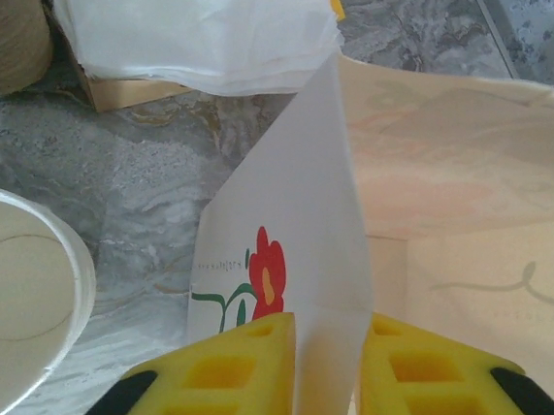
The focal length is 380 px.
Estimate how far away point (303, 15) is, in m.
0.318
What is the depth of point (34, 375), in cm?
14.0
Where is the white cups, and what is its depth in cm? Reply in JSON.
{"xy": [34, 295], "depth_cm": 22.6}
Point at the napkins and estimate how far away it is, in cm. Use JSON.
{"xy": [194, 23], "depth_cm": 29.4}
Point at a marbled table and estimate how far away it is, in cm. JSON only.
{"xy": [126, 169], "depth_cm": 30.6}
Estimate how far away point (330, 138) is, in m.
0.094
